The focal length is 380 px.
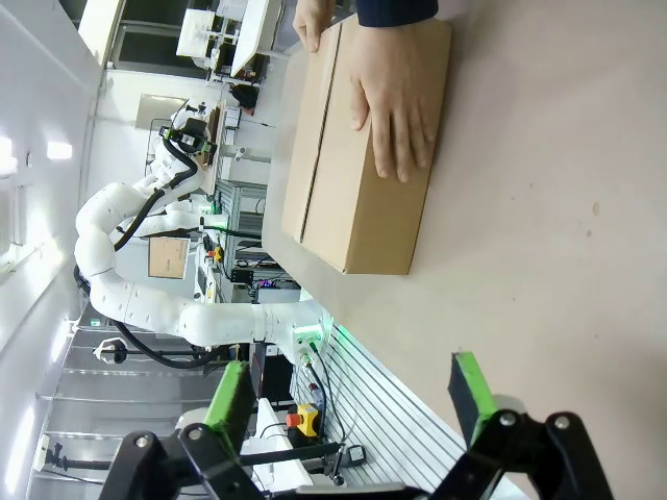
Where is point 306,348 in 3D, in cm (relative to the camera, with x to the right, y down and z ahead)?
(-7.5, 24.3, 99.8)

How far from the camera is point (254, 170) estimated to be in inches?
129.01

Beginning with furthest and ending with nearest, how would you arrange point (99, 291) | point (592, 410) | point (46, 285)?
1. point (46, 285)
2. point (99, 291)
3. point (592, 410)

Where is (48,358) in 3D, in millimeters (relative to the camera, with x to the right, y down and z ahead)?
(-2700, 947, 2740)

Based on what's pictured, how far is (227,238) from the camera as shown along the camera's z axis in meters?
2.286

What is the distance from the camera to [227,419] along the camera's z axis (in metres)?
0.106

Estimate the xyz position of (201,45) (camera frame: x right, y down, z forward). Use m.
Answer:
(-1.572, -2.522, 3.773)

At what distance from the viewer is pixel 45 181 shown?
2688 millimetres

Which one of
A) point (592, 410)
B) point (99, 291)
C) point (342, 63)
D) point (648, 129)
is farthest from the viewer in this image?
point (99, 291)

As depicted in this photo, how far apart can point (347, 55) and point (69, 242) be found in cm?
423.1

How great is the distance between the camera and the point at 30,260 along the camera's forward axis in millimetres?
2464

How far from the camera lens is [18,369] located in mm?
2123

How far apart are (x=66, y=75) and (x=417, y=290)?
154.42 inches

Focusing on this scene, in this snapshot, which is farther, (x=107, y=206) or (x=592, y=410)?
(x=107, y=206)

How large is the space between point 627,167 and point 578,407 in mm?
213

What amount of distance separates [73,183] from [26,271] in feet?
4.927

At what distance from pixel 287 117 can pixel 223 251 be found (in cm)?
151.7

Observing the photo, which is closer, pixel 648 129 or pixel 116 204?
pixel 648 129

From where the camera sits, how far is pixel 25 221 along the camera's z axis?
2297mm

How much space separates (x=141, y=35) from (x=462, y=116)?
5151 millimetres

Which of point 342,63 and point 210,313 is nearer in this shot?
point 342,63

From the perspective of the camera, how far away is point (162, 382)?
3.418m

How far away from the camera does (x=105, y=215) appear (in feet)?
2.761
